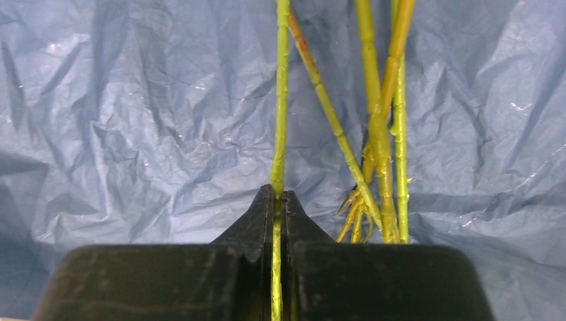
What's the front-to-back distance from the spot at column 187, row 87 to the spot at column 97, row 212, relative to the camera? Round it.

About 0.03 m.

